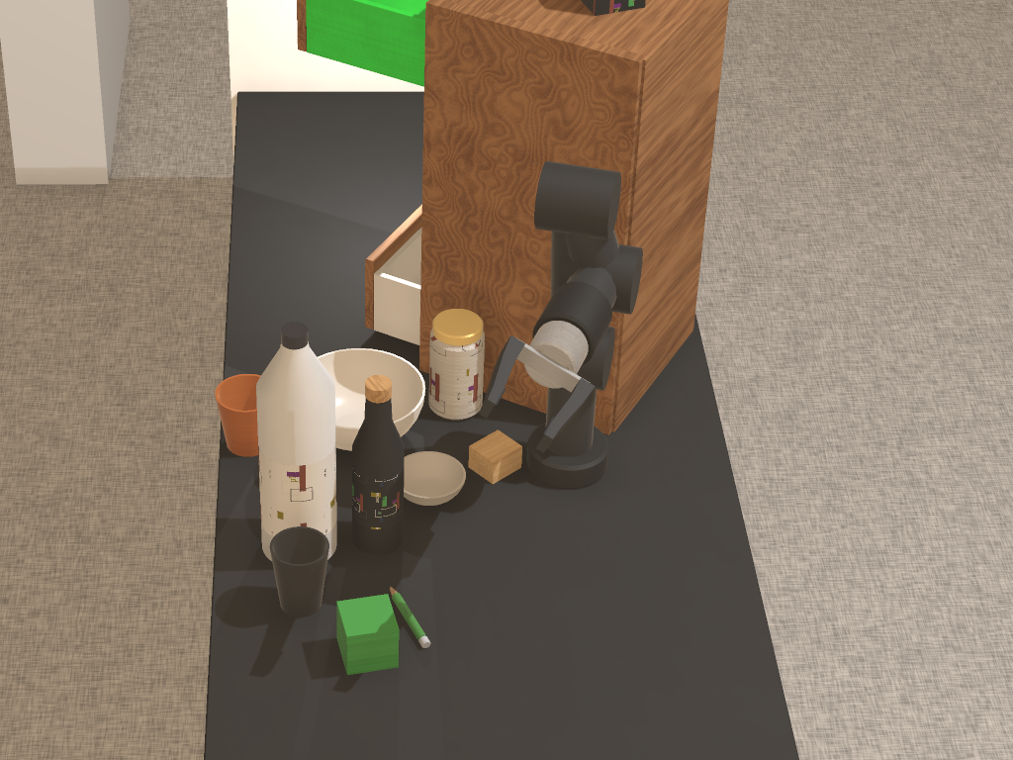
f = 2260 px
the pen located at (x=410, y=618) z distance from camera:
8.4 feet.
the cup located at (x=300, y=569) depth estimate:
8.2 feet.
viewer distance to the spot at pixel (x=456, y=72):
8.7 feet.
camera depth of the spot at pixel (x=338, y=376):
9.4 feet.
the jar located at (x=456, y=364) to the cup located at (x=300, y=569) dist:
1.3 feet.
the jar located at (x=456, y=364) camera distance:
9.2 feet.
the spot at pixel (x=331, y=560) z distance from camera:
8.7 feet.
